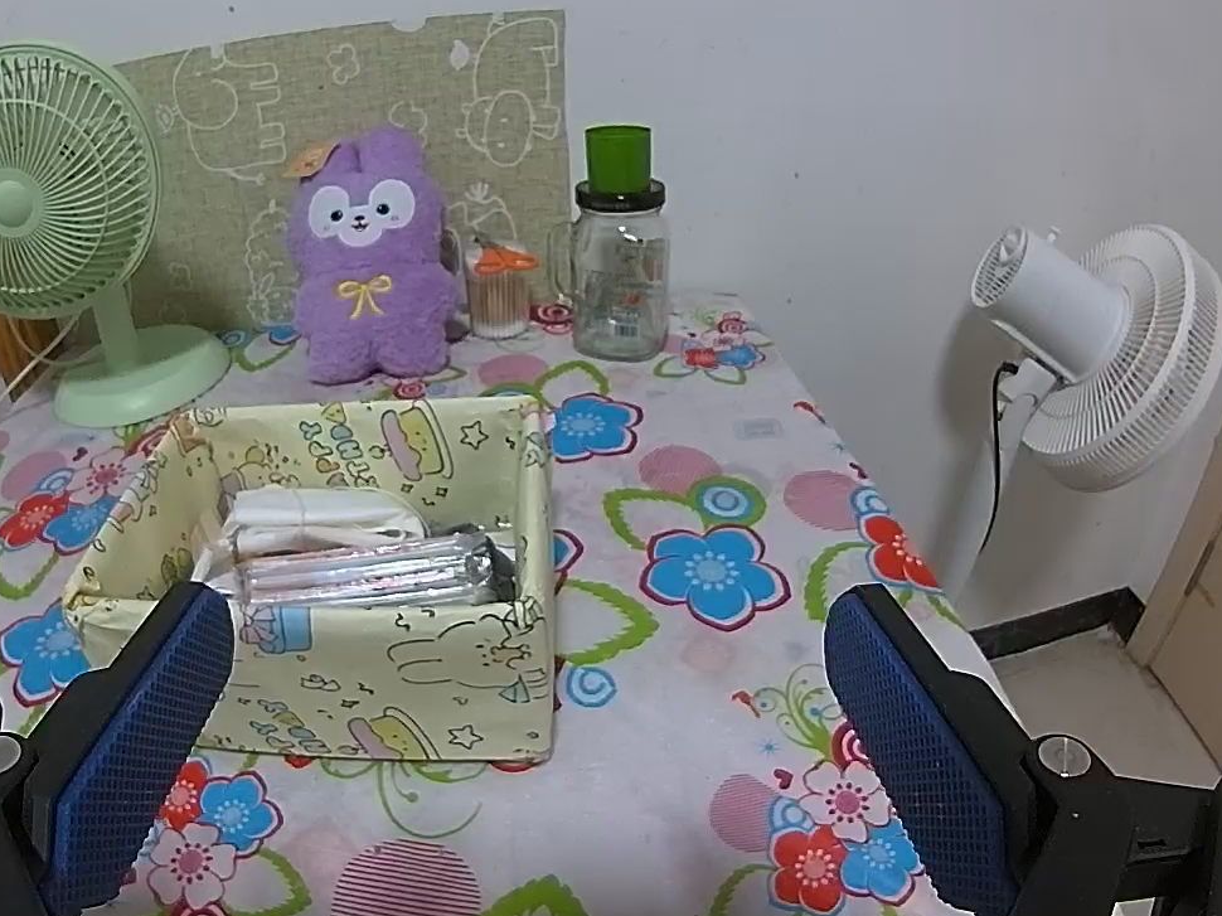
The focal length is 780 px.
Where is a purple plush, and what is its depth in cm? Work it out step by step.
Location: (376, 301)
Edges: (294, 260), (440, 248)
Apparent span = √((440 − 294)² + (260 − 248)²) = 146 px
True span ≈ 12.4 cm
Distance = focal length × true span ÷ apparent span = 780 × 12.4 ÷ 146 = 66.2 cm
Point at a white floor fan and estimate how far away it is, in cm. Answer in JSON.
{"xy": [1124, 329], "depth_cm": 58.6}
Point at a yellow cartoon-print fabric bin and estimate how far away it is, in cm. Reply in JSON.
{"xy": [376, 682], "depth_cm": 27.4}
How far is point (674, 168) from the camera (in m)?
0.713
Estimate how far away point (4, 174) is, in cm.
43.8
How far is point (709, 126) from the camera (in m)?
0.696
